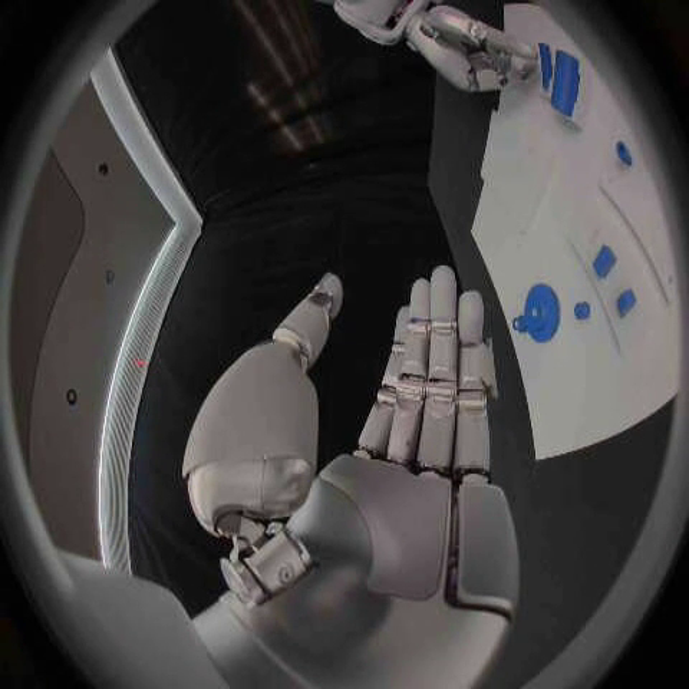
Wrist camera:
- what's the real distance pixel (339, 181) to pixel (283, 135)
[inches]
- approx 17.6 inches
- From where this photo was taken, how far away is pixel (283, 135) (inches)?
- 36.8 inches from the camera.
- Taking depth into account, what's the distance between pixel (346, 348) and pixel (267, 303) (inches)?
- Best guess: 16.9 inches.
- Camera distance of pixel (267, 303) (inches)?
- It's 34.4 inches away.
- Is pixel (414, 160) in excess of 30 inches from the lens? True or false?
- true
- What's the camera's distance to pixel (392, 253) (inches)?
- Depth: 33.3 inches.
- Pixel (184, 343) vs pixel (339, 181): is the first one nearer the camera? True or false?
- true
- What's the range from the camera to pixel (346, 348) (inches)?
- It's about 28.7 inches away.
